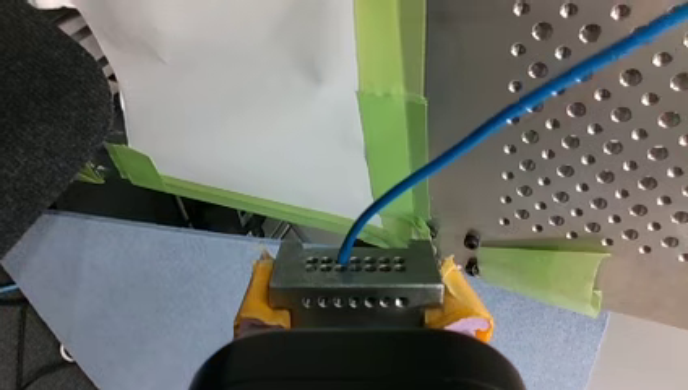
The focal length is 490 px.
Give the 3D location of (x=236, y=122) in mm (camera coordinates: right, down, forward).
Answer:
(-85, -67, 379)

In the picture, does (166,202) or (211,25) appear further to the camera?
(166,202)

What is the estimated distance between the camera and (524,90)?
25.2 cm

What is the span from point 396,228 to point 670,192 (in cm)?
18.2

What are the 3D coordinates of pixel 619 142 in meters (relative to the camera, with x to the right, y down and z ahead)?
(0.141, -0.034, 0.253)

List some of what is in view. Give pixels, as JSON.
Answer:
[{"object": "blue cable", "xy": [502, 117]}]

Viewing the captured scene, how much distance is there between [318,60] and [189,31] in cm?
10.7

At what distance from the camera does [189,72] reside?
369mm

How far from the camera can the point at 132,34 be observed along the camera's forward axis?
14.92 inches

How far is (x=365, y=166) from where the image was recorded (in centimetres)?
34.5

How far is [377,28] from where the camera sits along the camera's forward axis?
0.263 m

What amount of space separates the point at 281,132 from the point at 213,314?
0.809 ft

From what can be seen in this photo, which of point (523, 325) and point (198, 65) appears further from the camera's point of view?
point (523, 325)

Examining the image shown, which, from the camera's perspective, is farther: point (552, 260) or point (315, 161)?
point (315, 161)

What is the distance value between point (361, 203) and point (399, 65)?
13.3 cm

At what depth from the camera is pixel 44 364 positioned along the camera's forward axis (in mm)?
669

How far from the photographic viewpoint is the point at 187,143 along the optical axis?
43.3 centimetres

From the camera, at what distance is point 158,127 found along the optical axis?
441 mm
